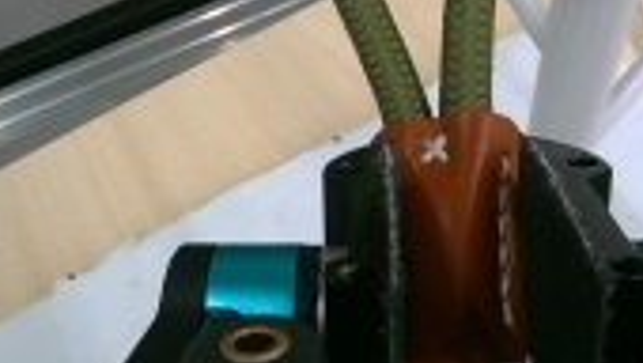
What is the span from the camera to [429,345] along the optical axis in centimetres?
9.7

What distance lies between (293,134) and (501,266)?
0.978 feet

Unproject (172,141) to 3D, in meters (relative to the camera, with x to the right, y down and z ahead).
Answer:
(-0.071, -0.019, 0.401)

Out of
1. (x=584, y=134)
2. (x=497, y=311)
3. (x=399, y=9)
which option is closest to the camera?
(x=497, y=311)

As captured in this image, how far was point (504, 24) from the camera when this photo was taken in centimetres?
41.6

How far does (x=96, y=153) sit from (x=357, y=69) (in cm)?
13.3

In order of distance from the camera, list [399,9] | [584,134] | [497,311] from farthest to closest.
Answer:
[399,9] → [584,134] → [497,311]

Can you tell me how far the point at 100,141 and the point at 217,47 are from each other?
843 mm

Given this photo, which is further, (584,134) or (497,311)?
(584,134)

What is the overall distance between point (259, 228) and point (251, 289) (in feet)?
0.89

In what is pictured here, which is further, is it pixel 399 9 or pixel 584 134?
pixel 399 9

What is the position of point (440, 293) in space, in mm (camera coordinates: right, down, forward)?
(14, 13, 98)

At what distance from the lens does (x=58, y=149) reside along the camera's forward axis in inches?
15.91

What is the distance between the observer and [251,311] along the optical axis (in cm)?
8.1

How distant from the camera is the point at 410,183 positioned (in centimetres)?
10.3

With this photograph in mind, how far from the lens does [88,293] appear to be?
34.5 centimetres

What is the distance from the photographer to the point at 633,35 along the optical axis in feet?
1.32

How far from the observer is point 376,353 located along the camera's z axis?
76mm

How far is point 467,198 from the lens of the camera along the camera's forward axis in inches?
3.98

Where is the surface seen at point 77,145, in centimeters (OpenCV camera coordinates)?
(-11.6, -1.7, 40.4)

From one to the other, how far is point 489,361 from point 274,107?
1.041 ft
